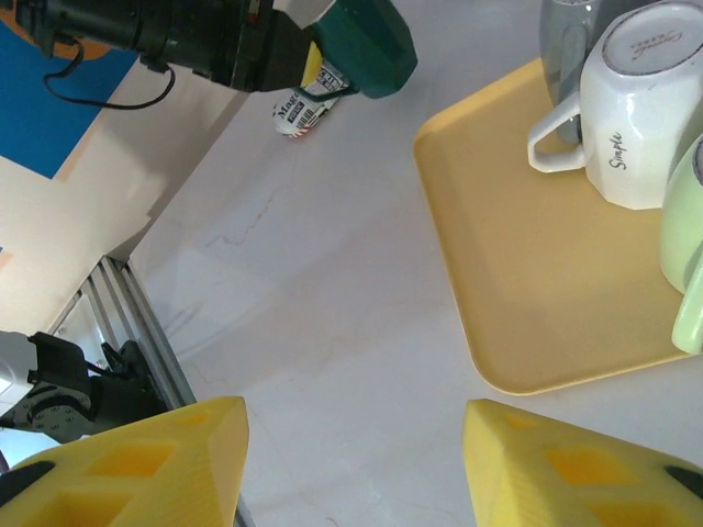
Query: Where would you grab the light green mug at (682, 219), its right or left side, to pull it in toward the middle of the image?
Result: Left
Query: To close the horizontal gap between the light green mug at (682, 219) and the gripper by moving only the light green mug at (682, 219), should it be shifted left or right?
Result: Left
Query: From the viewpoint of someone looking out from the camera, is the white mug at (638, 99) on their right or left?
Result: Right
